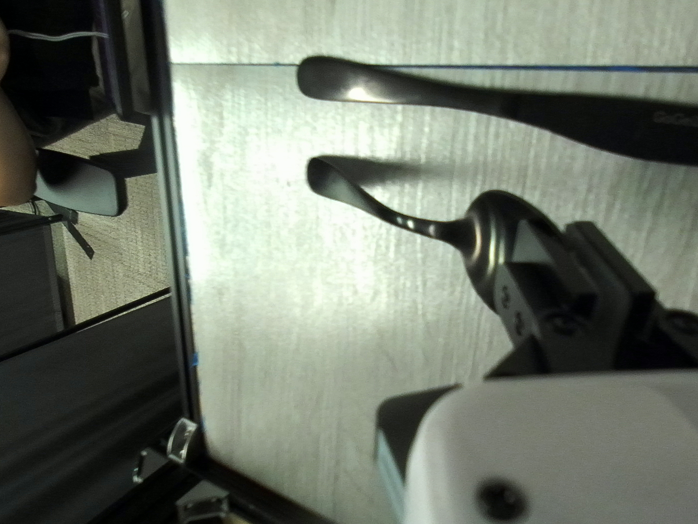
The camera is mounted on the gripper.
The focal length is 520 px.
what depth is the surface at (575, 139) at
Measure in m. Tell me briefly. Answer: 0.215 m.
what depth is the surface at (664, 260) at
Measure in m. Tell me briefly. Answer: 0.214 m.
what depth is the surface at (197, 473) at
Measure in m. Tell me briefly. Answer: 0.425 m.
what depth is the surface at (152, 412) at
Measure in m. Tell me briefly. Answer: 1.098 m.
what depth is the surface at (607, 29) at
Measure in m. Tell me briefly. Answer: 0.200 m.
